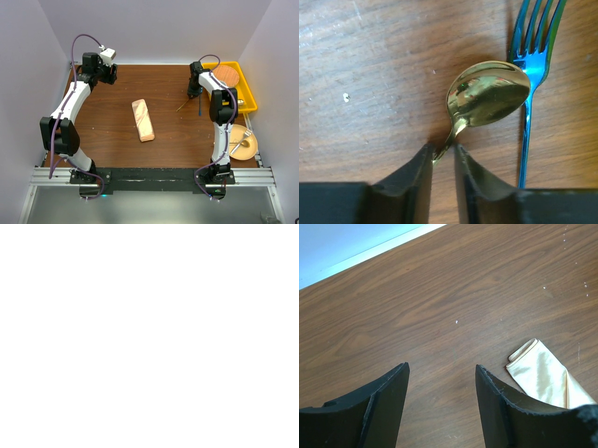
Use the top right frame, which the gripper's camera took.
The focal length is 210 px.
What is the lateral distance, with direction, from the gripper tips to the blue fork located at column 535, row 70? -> right by 5.3 centimetres
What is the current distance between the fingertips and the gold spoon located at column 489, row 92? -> 5.6 centimetres
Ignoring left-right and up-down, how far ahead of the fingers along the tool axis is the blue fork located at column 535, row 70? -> 1.6 centimetres
